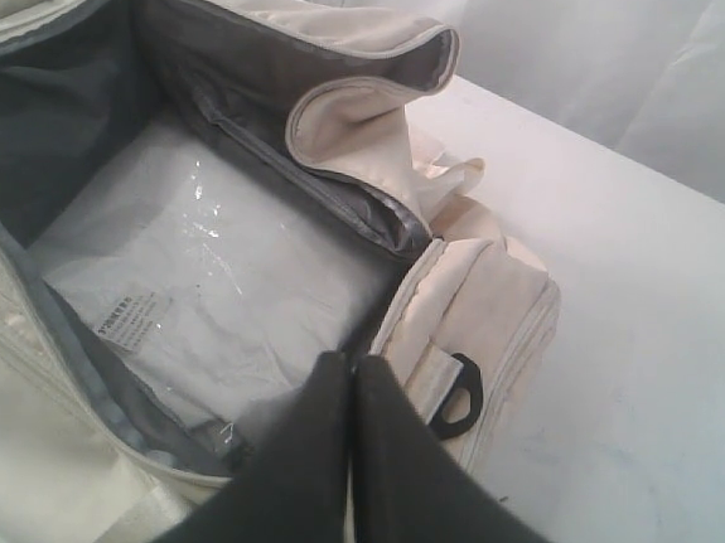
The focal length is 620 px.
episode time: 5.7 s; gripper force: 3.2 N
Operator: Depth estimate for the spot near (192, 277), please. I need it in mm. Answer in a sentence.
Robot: The camera is 423 millimetres from the spot near (192, 277).
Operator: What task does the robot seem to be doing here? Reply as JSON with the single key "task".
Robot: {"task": "handling an open fabric bag, perhaps to pack or unpack it"}
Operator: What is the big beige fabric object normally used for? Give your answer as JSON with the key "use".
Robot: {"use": "holding and carrying things"}
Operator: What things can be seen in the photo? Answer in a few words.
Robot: Open beige bag, clear plastic packaging, printed label, black ring, dark gripper, white surface
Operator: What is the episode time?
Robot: The episode time is 5.7 s.
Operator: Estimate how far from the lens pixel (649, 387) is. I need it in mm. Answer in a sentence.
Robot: I'd estimate 540 millimetres.
